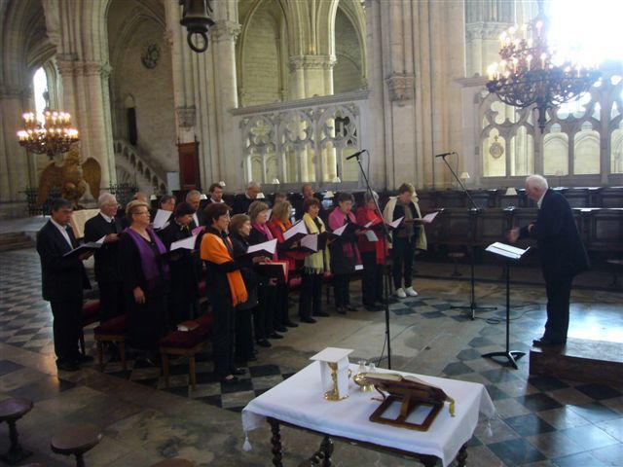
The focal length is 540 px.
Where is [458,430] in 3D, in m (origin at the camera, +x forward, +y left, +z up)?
(2.30, -0.63, -0.84)

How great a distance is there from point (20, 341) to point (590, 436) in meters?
5.88

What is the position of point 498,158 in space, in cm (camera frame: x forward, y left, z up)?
(1330, -464, 187)

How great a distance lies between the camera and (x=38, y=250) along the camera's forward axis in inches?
199

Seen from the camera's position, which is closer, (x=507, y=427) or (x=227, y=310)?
(x=507, y=427)

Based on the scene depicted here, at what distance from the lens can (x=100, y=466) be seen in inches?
134

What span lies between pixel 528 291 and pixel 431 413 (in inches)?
220

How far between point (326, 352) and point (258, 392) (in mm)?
1912

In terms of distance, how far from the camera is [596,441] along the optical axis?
341 centimetres

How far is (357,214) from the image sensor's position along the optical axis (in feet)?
23.3

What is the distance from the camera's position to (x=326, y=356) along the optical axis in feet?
8.81

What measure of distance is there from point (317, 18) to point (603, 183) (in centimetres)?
1274

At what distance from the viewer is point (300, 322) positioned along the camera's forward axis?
6.45m

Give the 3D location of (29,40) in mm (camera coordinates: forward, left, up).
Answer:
(24703, 12960, 8886)

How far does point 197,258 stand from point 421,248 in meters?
3.38

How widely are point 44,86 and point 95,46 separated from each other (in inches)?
674

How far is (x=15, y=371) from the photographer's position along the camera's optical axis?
17.3 ft

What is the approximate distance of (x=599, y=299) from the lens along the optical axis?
6828 millimetres

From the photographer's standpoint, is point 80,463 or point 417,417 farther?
point 80,463

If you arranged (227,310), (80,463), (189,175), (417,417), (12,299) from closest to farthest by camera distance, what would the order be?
(417,417) < (80,463) < (227,310) < (12,299) < (189,175)

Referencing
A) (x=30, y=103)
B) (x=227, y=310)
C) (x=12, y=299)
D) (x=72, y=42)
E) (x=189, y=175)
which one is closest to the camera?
(x=227, y=310)

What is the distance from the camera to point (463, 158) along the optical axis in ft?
36.4
